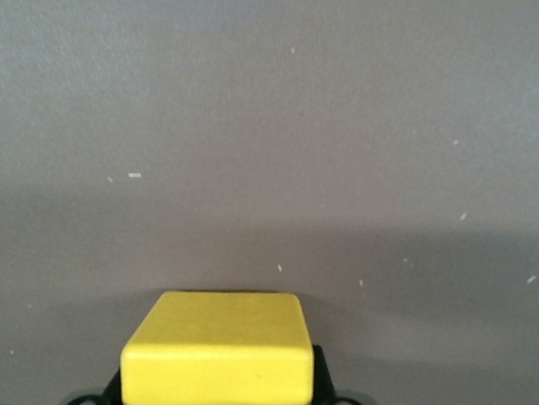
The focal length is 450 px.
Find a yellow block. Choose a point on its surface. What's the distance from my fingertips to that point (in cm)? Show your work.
Where the fingertips would meet: at (230, 369), depth: about 16.4 cm
Yellow block: at (217, 364), depth: about 11.3 cm
Ahead = object depth - fingertip depth = 11.3 - 16.4 = -5.1 cm
Right of the fingertips: about 0.0 cm
Down from the fingertips: about -2.0 cm
Straight-line distance = sqrt(ahead^2 + right^2 + down^2) = sqrt((-5.1)^2 + 0.0^2 + (-2.0)^2) = 5.5 cm
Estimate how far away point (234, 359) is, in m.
0.113
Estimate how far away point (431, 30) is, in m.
0.152
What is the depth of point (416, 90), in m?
0.154
